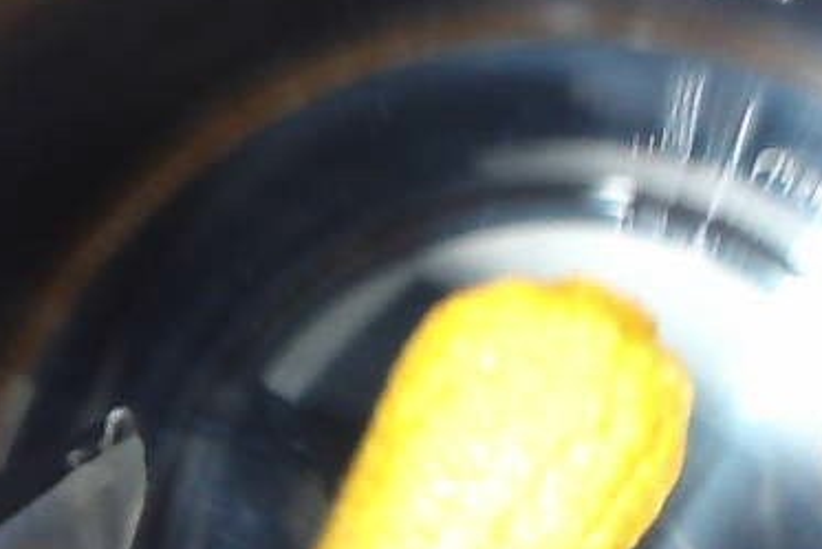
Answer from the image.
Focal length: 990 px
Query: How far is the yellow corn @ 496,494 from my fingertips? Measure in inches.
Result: 0.6 in
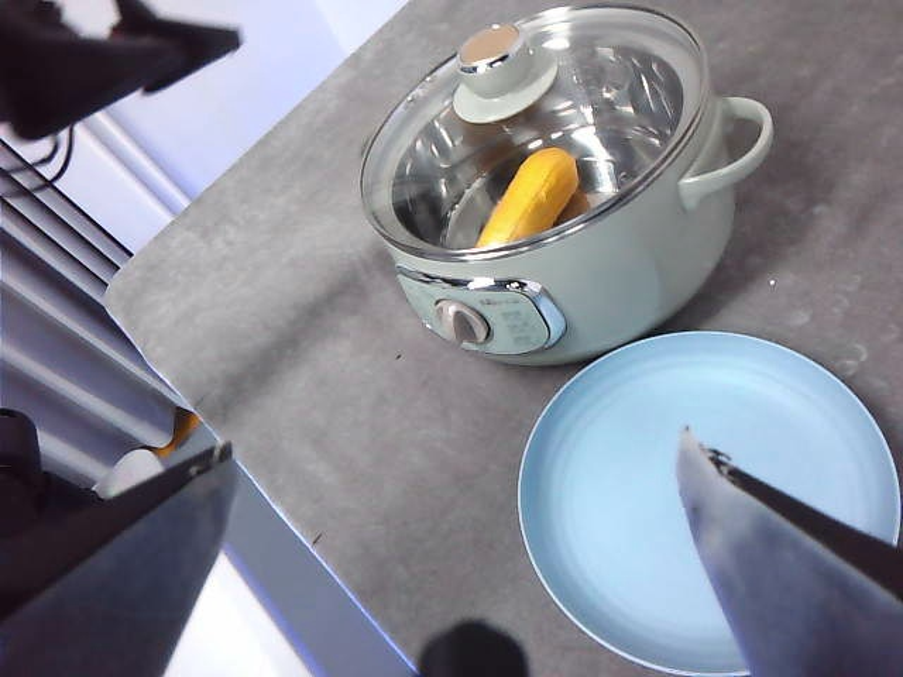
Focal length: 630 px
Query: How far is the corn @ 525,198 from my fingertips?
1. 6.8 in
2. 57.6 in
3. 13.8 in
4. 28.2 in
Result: 3.
